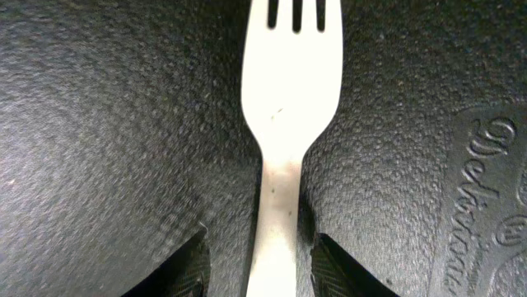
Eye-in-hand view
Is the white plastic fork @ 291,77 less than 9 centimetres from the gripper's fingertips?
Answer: Yes.
